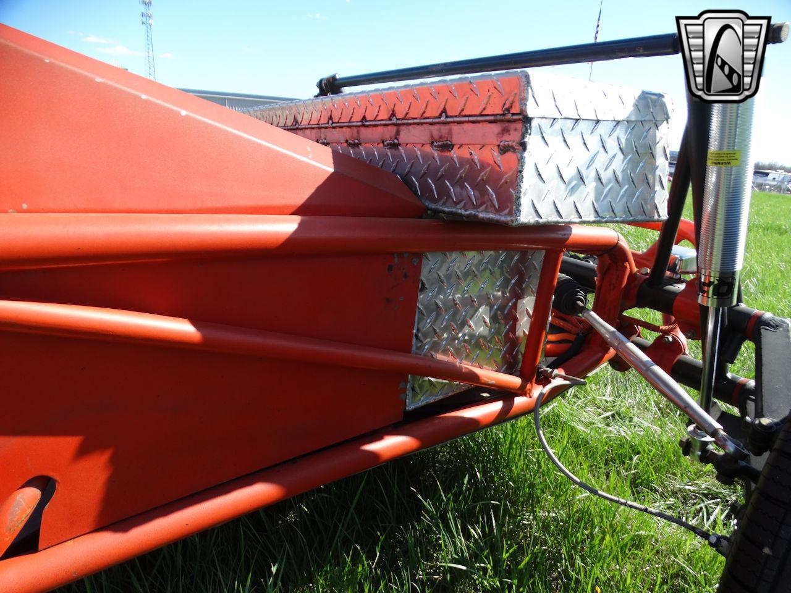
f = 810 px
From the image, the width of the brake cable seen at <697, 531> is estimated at 0.9 centimeters.
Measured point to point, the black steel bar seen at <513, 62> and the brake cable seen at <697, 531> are 79.3 centimeters apart.
